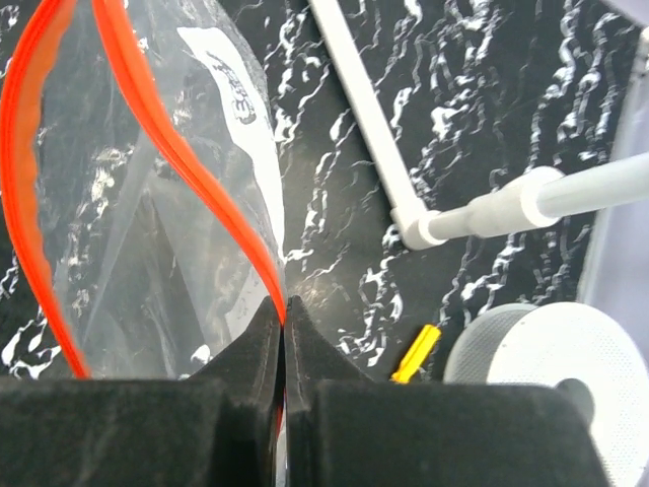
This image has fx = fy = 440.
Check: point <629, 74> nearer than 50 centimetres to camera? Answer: no
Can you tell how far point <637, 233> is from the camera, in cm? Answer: The depth is 57.9 centimetres.
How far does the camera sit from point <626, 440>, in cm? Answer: Somewhere near 44.8 centimetres.
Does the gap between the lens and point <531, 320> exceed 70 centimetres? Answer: no
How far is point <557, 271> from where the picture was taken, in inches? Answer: About 21.1 inches from the camera.
